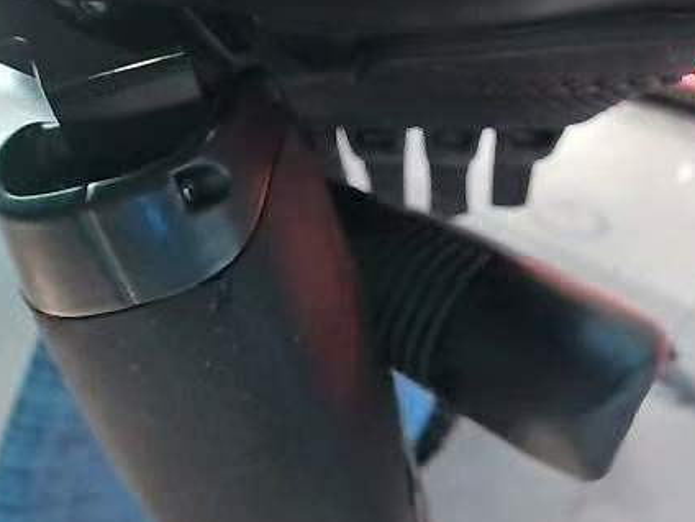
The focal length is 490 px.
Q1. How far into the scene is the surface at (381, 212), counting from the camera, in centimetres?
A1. around 8.7 cm

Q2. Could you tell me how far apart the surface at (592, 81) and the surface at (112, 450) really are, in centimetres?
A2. around 7.9 cm

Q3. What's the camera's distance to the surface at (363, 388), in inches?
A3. around 2.8 in

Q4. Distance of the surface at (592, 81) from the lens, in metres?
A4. around 0.063 m

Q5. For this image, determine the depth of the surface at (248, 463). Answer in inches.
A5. around 2.6 in

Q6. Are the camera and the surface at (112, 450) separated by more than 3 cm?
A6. yes

